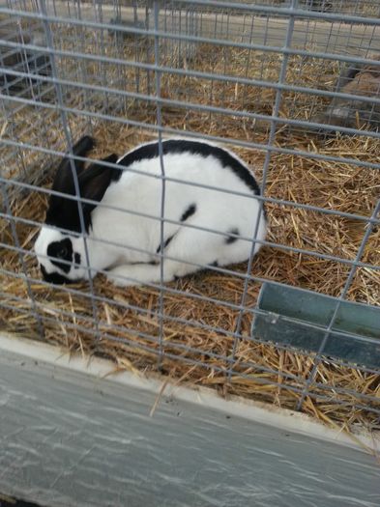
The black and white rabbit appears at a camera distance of 4.1 feet.
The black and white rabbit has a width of 0.8 feet.
